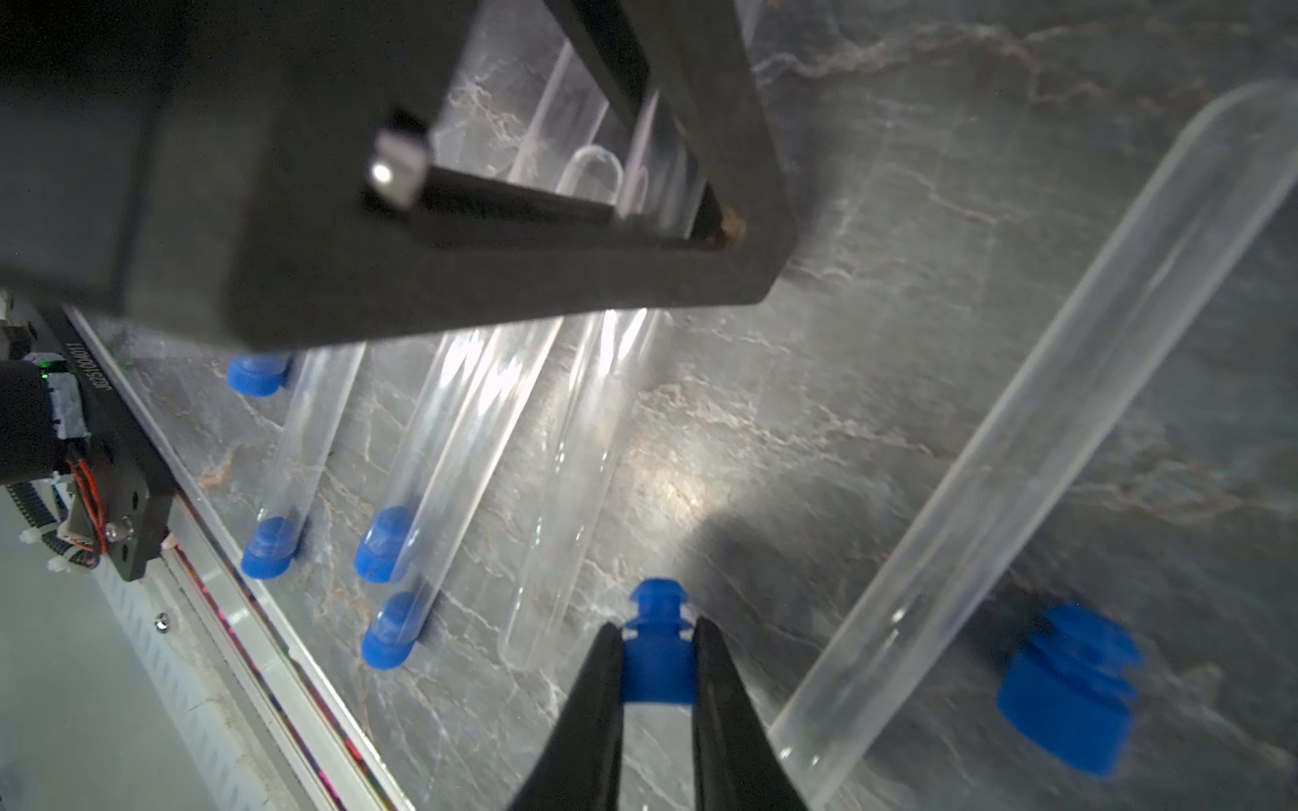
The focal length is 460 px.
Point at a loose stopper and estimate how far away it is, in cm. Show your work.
Position in the image: (1069, 687)
Edge pixels: (1044, 750), (1110, 619)
Size in pixels = √((1110 − 1044)² + (750 − 619)²) = 147 px
True size ≈ 2.2 cm
Depth = focal length × true size / size in pixels = 460 × 2.2 / 147 = 6.9 cm
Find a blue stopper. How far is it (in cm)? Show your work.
Position in the image: (656, 666)
Edge pixels: (624, 641), (691, 642)
Size in pixels = √((691 − 624)² + (642 − 641)²) = 67 px
True size ≈ 1.3 cm
Depth = focal length × true size / size in pixels = 460 × 1.3 / 67 = 8.9 cm
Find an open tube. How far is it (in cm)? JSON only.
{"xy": [1040, 422], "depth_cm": 8.1}
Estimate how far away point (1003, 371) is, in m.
0.082
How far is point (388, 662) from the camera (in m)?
0.144
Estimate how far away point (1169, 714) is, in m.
0.077
